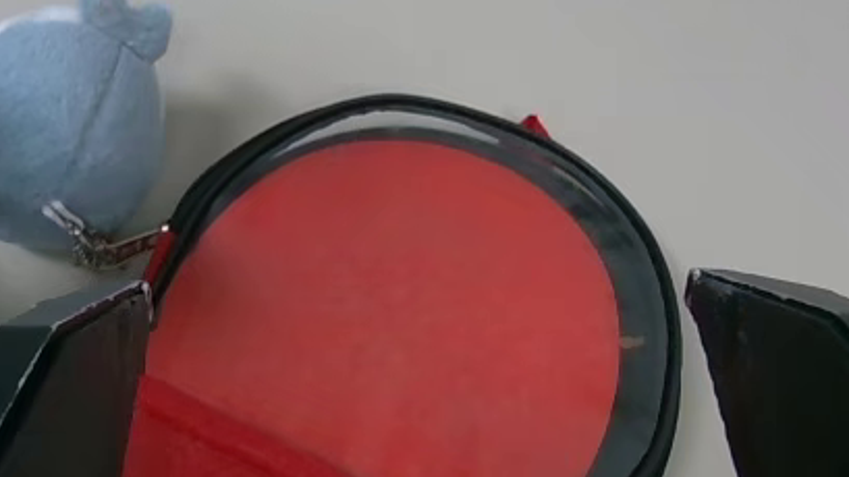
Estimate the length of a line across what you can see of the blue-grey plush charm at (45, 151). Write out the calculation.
Physical span ≈ 7.7 cm
Edges: (38, 248), (57, 6)
Span in pixels = √((57 − 38)² + (248 − 6)²) = 243 px
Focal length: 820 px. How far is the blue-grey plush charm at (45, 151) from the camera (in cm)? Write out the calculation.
Depth = focal length × physical span / span in pixels = 820 × 7.7 / 243 = 26.0 cm
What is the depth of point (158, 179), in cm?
29.2
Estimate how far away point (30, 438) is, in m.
0.07
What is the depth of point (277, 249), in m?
0.28
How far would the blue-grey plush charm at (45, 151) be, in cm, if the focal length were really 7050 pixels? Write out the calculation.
Depth = focal length × physical span / span in pixels = 7050 × 7.7 / 243 = 223.4 cm
